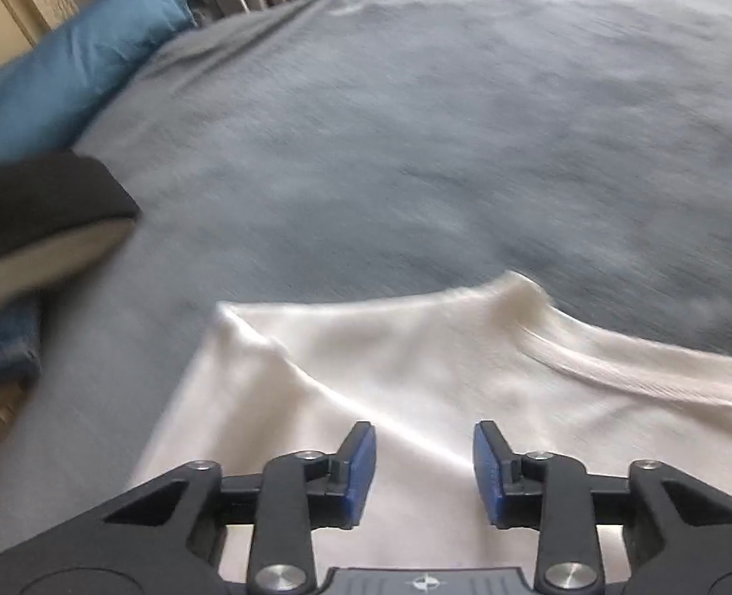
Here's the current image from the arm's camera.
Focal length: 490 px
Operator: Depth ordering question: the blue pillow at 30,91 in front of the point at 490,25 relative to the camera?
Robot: No.
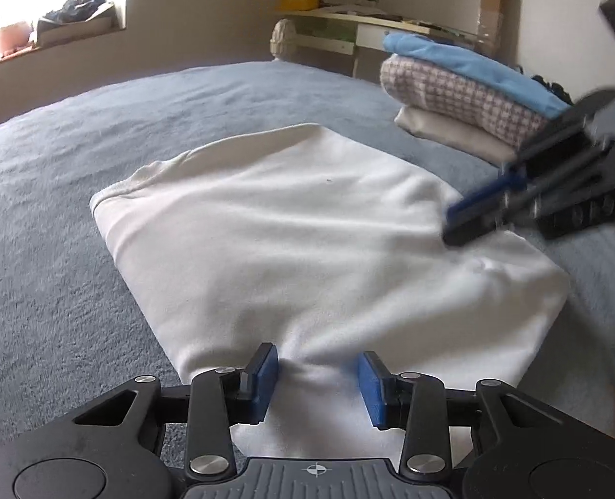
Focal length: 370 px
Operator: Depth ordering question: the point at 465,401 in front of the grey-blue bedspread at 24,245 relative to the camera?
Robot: Yes.
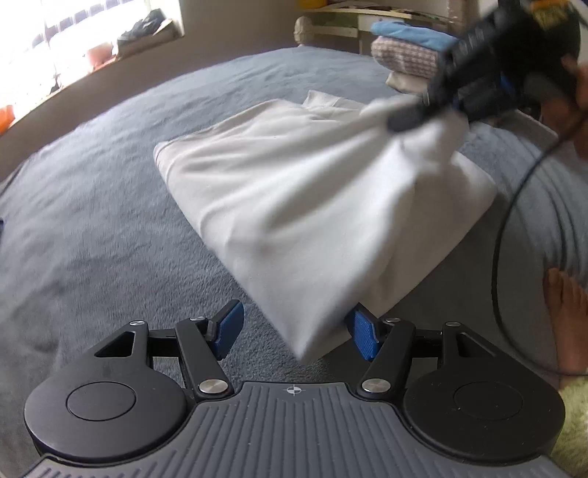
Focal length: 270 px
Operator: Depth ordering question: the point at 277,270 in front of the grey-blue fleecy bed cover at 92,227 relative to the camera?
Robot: Yes.
